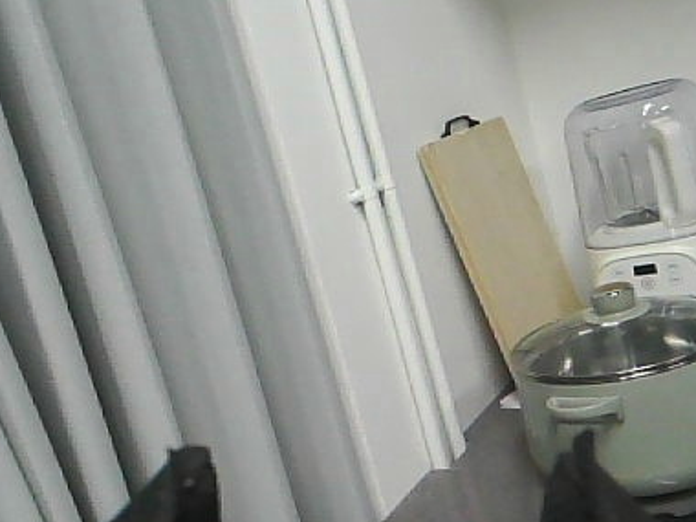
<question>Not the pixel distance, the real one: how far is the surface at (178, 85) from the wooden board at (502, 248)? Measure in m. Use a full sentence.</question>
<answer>Measured point to point, the surface at (178, 85) and the wooden board at (502, 248) are 0.56 m apart.</answer>
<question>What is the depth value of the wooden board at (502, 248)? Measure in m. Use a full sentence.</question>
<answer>Along the camera's viewing axis, the wooden board at (502, 248) is 1.25 m out.</answer>
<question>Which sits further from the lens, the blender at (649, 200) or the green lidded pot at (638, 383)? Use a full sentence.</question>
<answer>As for the green lidded pot at (638, 383) and the blender at (649, 200), the farther away is the blender.</answer>
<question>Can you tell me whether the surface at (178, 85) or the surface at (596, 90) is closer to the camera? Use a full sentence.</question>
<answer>In the comparison between the surface at (178, 85) and the surface at (596, 90), the closer to the camera is the surface at (178, 85).</answer>
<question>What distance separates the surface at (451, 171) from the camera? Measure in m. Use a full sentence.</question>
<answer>The depth at the surface at (451, 171) is 1.20 m.</answer>
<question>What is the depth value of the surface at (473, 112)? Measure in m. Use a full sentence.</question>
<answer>The surface at (473, 112) sits 1.33 m from the camera.</answer>
